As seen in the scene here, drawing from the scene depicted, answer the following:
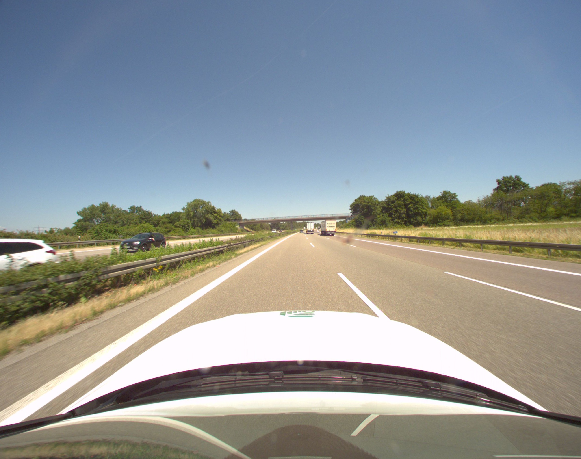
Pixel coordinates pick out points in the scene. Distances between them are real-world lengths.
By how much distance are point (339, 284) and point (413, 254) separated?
9175 millimetres

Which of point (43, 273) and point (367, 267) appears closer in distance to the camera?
point (43, 273)

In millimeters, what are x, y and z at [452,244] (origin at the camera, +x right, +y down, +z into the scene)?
(14829, 1501, 20438)

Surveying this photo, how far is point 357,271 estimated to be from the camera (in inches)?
303

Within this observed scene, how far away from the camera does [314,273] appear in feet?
24.8

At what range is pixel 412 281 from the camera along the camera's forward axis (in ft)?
20.6

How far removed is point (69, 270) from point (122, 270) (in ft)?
4.40

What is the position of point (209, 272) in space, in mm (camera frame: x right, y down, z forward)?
(-3113, 1598, 7910)

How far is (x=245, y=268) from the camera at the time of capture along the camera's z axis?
340 inches

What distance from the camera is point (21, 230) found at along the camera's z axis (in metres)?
21.5

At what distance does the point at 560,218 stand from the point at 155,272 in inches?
4657

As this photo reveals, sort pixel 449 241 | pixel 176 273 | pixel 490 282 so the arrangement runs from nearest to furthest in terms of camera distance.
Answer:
pixel 490 282 → pixel 176 273 → pixel 449 241

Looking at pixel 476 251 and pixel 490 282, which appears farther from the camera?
pixel 476 251

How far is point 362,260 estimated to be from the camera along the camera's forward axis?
10441 millimetres

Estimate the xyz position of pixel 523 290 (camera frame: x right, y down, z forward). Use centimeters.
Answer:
(545, 147, 518)

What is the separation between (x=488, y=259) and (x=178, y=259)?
1454 cm

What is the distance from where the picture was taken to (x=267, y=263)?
388 inches

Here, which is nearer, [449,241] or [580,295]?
[580,295]

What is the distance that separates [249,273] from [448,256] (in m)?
10.6

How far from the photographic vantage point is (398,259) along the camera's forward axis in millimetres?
10648

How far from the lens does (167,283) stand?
6.44 metres

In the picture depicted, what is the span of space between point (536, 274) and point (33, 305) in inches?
501

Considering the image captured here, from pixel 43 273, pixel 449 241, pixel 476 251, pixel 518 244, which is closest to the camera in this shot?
pixel 43 273
